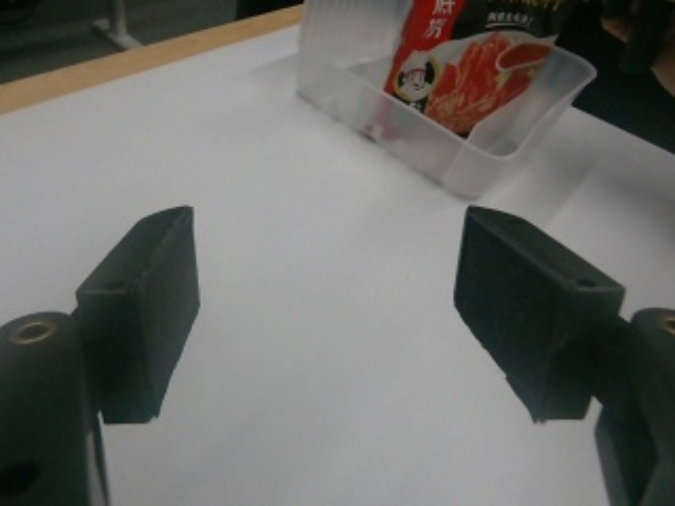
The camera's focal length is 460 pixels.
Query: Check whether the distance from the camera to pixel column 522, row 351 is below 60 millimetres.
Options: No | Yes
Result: No
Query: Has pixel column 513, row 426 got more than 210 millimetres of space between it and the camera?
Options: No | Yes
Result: Yes
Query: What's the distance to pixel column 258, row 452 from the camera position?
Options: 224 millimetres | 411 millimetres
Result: 224 millimetres
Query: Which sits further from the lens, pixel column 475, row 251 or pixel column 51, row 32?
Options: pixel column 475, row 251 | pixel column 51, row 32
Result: pixel column 51, row 32
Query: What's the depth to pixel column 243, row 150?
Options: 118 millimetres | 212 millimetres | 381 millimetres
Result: 381 millimetres
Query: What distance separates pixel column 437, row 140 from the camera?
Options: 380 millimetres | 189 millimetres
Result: 380 millimetres
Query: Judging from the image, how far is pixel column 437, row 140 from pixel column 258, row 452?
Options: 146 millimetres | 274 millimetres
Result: 274 millimetres
